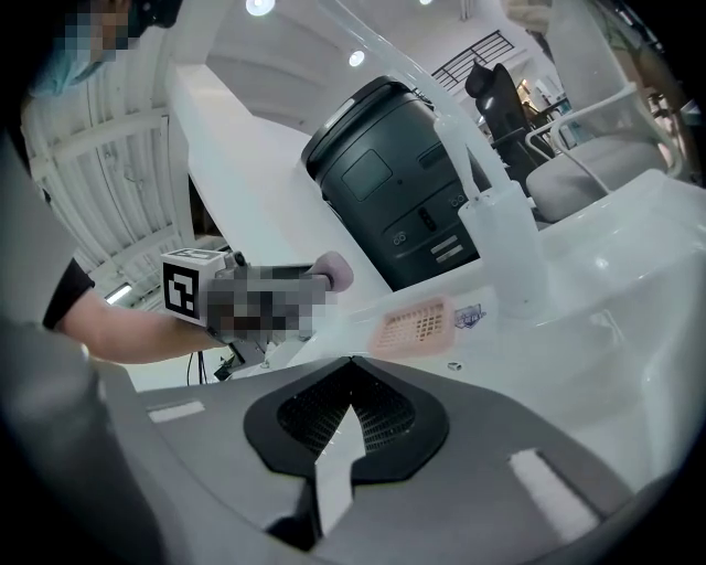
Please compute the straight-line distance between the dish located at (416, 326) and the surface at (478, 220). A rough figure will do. 0.16 metres
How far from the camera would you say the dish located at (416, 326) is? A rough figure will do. 0.22 metres
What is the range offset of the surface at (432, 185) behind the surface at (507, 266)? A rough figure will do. 0.36 metres
